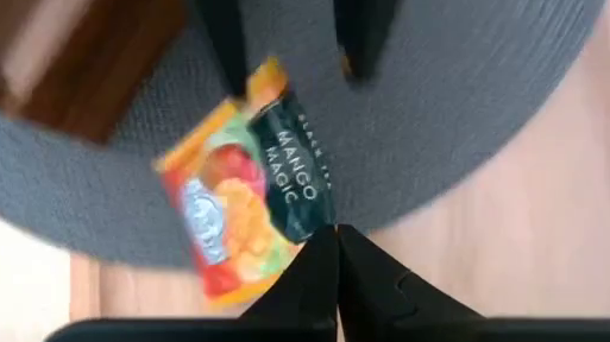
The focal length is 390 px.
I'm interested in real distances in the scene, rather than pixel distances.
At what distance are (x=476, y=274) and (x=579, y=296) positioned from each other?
0.124 ft

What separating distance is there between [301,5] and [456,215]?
109mm

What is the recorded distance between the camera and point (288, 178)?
11.7 cm

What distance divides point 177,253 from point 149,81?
0.076 meters

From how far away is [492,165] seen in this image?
152mm

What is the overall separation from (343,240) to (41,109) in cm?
11.2

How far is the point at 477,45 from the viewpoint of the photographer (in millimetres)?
158

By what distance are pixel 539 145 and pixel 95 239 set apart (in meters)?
0.185

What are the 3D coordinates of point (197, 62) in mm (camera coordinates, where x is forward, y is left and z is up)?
(168, 47, 47)

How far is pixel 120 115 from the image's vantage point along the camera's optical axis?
167 millimetres

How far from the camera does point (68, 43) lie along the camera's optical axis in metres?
0.126

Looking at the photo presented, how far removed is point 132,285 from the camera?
0.517ft

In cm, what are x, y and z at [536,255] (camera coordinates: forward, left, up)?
(14.6, -8.8, -3.2)

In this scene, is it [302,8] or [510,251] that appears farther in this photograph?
[302,8]

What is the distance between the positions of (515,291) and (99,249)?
167 millimetres

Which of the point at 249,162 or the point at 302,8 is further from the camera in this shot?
the point at 302,8

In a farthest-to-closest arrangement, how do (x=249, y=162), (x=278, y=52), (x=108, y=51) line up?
(x=278, y=52) > (x=108, y=51) > (x=249, y=162)

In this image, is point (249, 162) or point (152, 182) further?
point (152, 182)

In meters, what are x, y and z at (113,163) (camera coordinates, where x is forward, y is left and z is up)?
(0.164, 0.082, 0.003)

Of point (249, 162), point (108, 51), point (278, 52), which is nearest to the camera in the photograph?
point (249, 162)

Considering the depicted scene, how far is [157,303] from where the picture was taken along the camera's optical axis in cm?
15.6

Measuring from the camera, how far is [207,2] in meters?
0.087

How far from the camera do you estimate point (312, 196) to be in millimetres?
115
